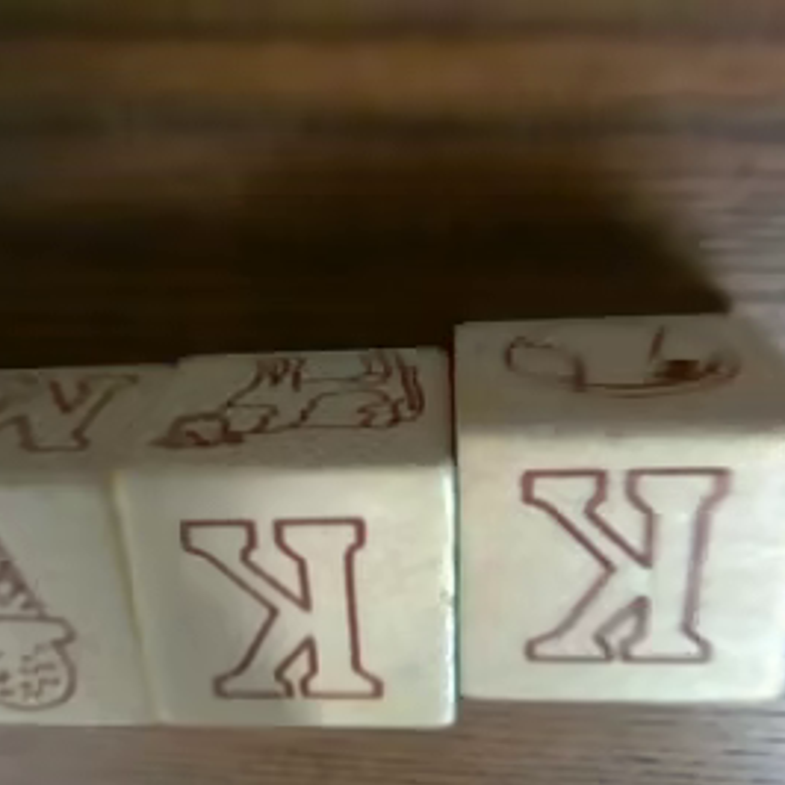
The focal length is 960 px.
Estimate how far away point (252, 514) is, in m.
0.084
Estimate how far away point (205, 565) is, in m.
0.087
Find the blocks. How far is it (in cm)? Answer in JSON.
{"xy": [178, 556], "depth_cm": 8.7}
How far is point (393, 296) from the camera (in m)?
0.104
